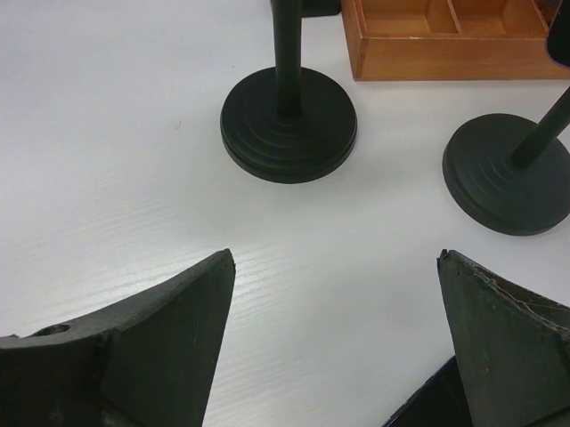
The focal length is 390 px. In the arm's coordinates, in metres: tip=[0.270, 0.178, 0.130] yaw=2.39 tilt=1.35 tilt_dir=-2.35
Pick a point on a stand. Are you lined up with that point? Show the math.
Stand: at (288, 113)
Spot straight below the gripper: (315, 320)
Error right in the image ≈ -0.027 m
Error up in the image ≈ 0.157 m
Image right, in the arm's axes = (cos(yaw), sin(yaw)) = (cos(2.39), sin(2.39)) = (-0.731, 0.683)
Image up, in the arm's axes = (-sin(yaw), cos(yaw)) = (-0.683, -0.731)
Move = error right × image right + error up × image up = -0.027 × (-0.731, 0.683) + 0.157 × (-0.683, -0.731) = (-0.087, -0.133) m
New position = tip + move = (0.270, 0.178) + (-0.087, -0.133) = (0.183, 0.045) m
Length of the move = √((-0.087)² + (-0.133)²) = 0.159 m
Lined up (within 0.02 m)? 0.159 ≥ 0.02, so no
